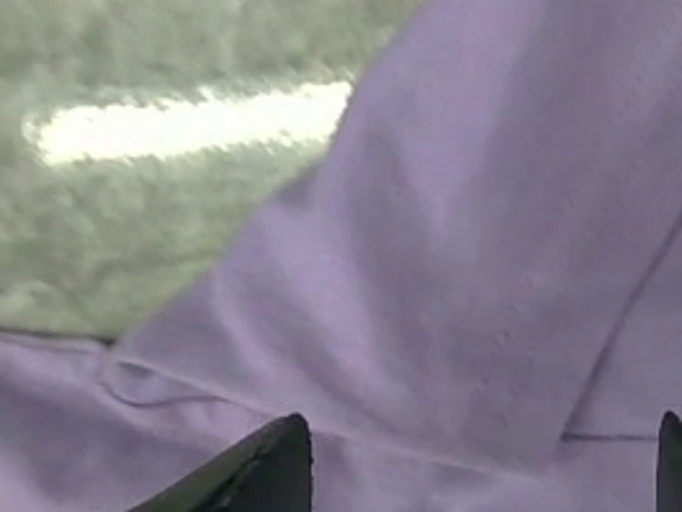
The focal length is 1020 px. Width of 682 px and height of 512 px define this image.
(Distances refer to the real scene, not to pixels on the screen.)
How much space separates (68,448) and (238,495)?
0.134 m

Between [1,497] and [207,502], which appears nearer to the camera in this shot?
[207,502]

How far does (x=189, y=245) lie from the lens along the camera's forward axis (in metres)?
0.217

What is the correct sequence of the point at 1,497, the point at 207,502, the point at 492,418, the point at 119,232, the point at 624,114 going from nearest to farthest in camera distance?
the point at 207,502 < the point at 624,114 < the point at 492,418 < the point at 119,232 < the point at 1,497

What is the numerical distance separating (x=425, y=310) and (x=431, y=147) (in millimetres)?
32

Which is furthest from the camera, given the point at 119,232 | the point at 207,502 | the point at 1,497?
the point at 1,497

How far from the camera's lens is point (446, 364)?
0.202 m

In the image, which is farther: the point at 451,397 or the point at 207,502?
the point at 451,397

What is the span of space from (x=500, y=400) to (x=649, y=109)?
64mm

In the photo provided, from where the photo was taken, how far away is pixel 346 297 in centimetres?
20.8

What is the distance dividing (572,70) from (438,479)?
87mm

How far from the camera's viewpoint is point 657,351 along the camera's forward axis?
187 millimetres

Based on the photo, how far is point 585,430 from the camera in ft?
0.639

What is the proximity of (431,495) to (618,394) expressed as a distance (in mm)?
46

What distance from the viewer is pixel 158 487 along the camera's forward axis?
0.761 ft

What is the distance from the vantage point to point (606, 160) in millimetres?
183

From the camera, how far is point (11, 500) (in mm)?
246

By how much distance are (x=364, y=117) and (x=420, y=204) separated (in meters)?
0.020

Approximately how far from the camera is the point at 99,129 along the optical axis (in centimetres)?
21.9

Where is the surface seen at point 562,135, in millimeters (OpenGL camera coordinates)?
(41, 22, -185)

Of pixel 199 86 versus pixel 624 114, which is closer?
pixel 624 114

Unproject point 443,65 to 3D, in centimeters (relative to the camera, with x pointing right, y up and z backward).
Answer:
(2.0, 3.5, -19.0)

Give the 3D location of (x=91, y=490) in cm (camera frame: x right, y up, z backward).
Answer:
(-5.6, -5.3, -23.9)
